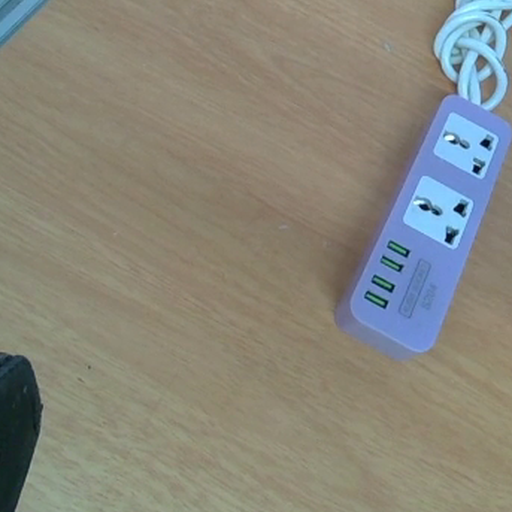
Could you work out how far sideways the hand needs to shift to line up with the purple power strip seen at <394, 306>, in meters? About 0.042 m right.
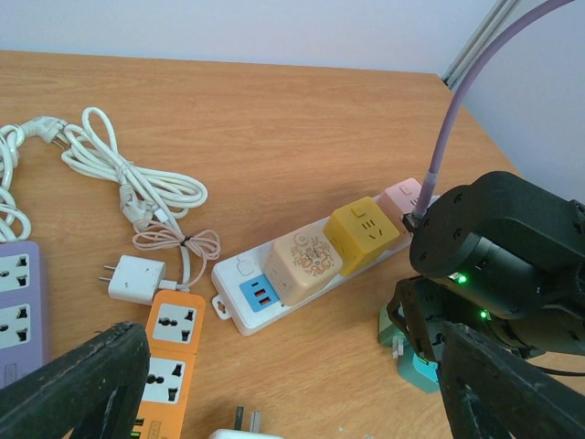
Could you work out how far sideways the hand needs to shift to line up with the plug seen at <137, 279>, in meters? About 0.151 m left.
